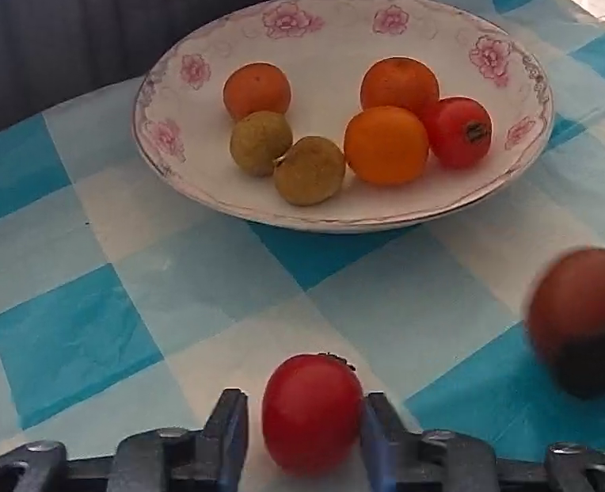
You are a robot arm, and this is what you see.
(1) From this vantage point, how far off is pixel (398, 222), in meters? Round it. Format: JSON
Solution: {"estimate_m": 0.19}
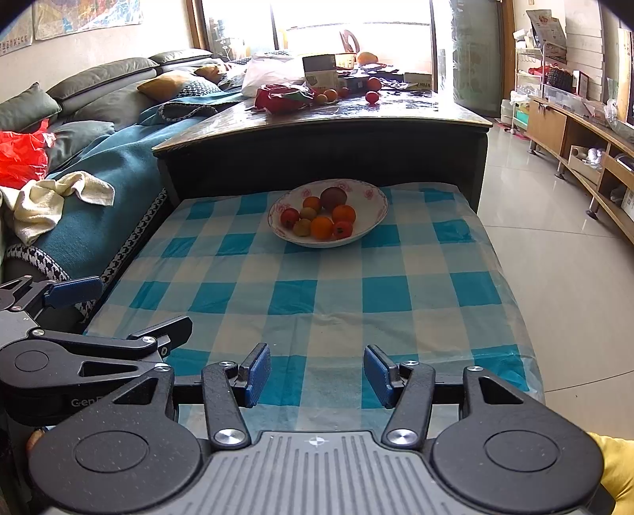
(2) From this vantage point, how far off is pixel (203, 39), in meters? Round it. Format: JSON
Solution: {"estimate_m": 1.94}
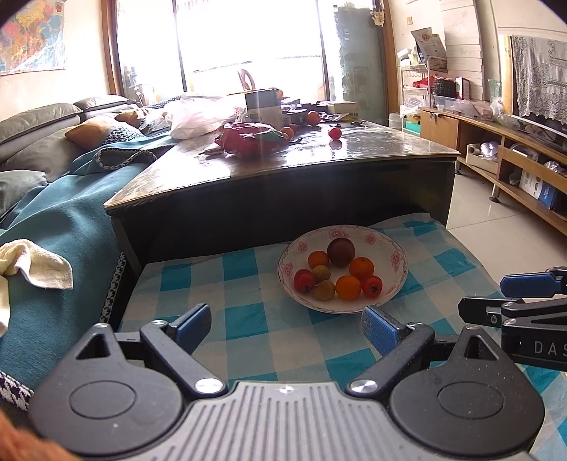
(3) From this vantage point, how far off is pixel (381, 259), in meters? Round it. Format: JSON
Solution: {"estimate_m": 0.38}
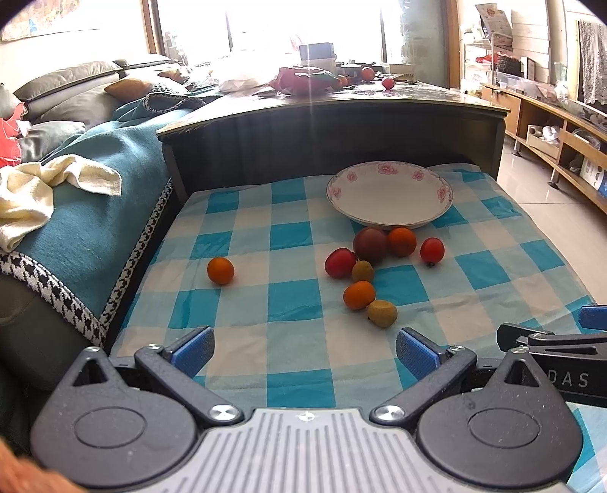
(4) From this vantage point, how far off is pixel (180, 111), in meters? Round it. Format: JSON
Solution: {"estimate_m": 0.61}
